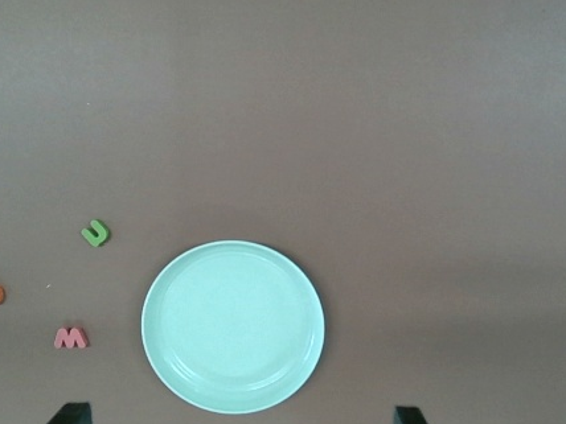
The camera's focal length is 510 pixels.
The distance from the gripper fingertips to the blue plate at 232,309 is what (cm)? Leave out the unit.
41.0
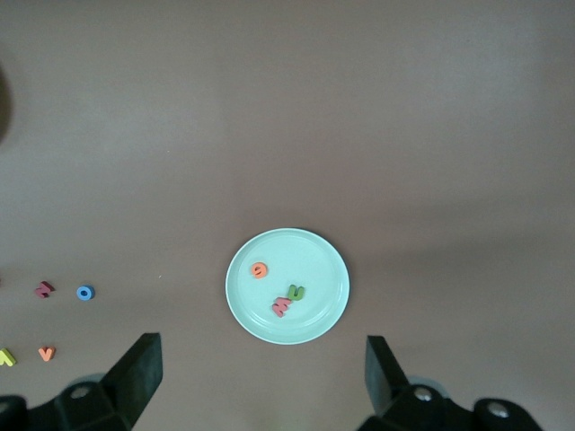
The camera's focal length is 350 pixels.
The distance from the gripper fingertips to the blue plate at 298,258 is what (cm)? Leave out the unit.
40.4
